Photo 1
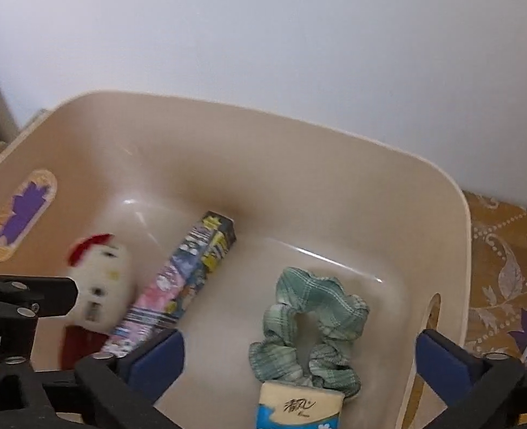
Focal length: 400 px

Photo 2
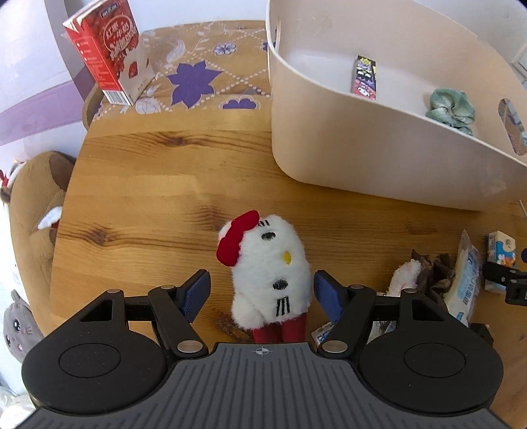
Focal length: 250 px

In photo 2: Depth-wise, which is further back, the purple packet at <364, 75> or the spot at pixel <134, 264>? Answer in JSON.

{"value": "purple packet at <364, 75>"}

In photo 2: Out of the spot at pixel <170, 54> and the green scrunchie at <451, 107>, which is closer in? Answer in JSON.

{"value": "green scrunchie at <451, 107>"}

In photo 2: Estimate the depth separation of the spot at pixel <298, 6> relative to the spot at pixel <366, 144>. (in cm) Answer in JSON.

{"value_cm": 6.9}

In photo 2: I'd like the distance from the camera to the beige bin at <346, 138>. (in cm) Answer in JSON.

{"value_cm": 11.5}

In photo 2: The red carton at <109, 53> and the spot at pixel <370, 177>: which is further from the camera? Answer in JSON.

{"value": "red carton at <109, 53>"}

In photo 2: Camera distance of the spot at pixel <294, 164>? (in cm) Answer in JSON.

{"value_cm": 16.5}

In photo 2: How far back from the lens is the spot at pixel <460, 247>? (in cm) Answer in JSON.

{"value_cm": 17.3}

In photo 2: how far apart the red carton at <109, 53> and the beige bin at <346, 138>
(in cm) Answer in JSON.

{"value_cm": 23.5}

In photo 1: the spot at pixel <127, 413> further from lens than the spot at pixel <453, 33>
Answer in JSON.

{"value": false}

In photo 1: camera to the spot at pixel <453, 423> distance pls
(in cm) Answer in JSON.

{"value_cm": 5.9}

